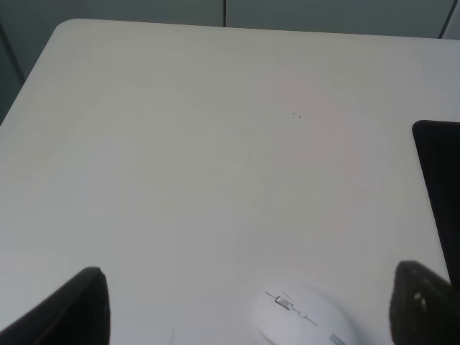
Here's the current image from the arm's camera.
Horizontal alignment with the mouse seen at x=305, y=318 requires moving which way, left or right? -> right
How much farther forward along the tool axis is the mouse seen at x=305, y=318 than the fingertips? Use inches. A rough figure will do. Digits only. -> 7
